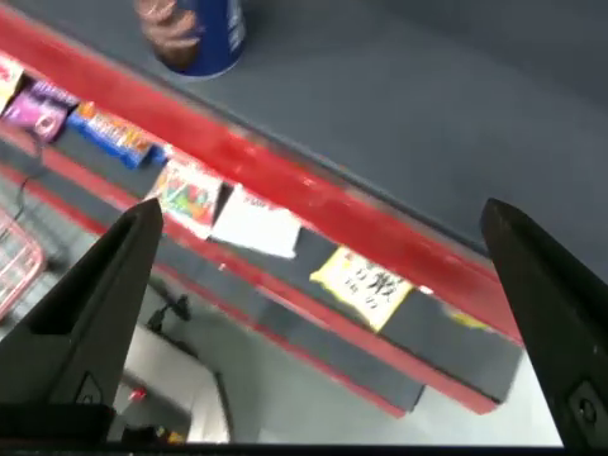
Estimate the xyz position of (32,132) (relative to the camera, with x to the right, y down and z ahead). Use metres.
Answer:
(-0.480, -0.169, 0.707)

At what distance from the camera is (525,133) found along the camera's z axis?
0.272 m

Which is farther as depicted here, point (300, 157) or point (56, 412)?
point (300, 157)

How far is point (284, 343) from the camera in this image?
1.047 m

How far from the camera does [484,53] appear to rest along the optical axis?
0.960ft

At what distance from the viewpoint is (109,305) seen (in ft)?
0.287

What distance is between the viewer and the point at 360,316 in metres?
0.649

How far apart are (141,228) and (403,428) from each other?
46.22 inches

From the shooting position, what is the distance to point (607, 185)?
262mm

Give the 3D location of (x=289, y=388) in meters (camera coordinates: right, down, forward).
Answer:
(-0.043, 0.438, 1.131)

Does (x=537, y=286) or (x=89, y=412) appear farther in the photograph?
(x=537, y=286)

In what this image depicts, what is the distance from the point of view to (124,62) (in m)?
0.280

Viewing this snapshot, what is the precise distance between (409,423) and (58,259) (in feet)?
3.773

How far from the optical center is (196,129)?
10.88 inches

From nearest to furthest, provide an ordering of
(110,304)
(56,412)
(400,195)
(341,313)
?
(56,412), (110,304), (400,195), (341,313)

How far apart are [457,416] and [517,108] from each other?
1053 millimetres

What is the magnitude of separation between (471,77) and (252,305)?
86.4cm
